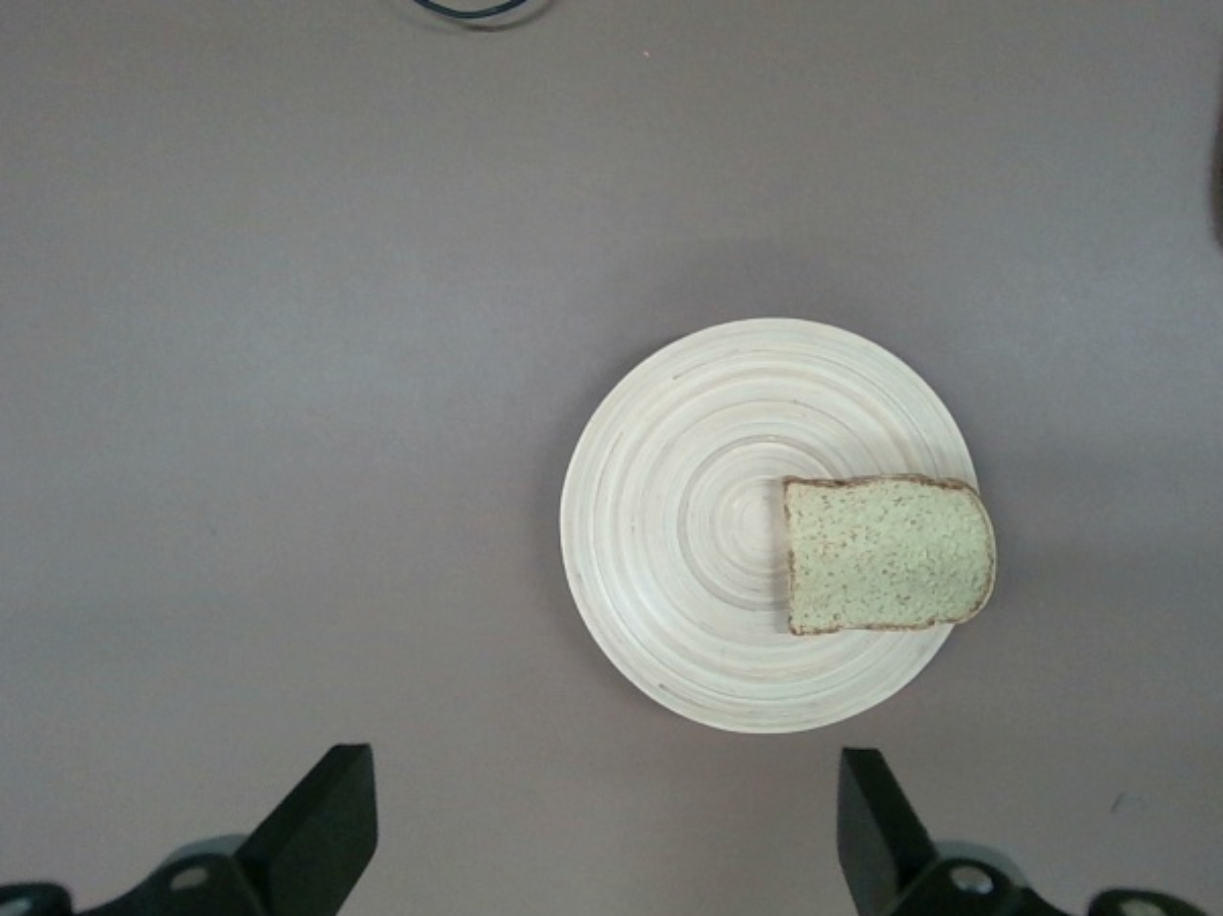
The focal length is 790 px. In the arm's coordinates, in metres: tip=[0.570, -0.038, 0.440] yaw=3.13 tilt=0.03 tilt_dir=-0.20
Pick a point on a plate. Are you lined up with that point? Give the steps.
Plate: at (671, 502)
Where the gripper would land: (659, 531)
Gap right in the picture ≈ 0.010 m
Gap up in the picture ≈ 0.021 m
Picture right, in the arm's axes = (cos(yaw), sin(yaw)) = (cos(3.13), sin(3.13)) = (-1.000, 0.012)
Picture up, in the arm's axes = (-sin(yaw), cos(yaw)) = (-0.012, -1.000)
Move = gap right * picture right + gap up * picture up = 0.010 * (-1.000, 0.012) + 0.021 * (-0.012, -1.000) = (-0.010, -0.021) m
New position = tip + move = (0.570, -0.038) + (-0.010, -0.021) = (0.560, -0.059) m
Distance to move = sqrt((-0.010)^2 + (-0.021)^2) = 0.023 m
Lined up (within 0.02 m)? 0.023 >= 0.02, so no
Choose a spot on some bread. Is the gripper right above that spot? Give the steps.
Bread: at (890, 553)
Where the gripper would land: (659, 531)
Gap right in the picture ≈ 0.165 m
Gap up in the picture ≈ -0.014 m
Picture right, in the arm's axes = (cos(yaw), sin(yaw)) = (cos(3.13), sin(3.13)) = (-1.000, 0.012)
Picture up, in the arm's axes = (-sin(yaw), cos(yaw)) = (-0.012, -1.000)
Move = gap right * picture right + gap up * picture up = 0.165 * (-1.000, 0.012) + (-0.014) * (-0.012, -1.000) = (-0.165, 0.016) m
New position = tip + move = (0.570, -0.038) + (-0.165, 0.016) = (0.405, -0.022) m
Distance to move = sqrt((-0.165)^2 + 0.016^2) = 0.166 m
Lined up (within 0.02 m)? 0.166 >= 0.02, so no
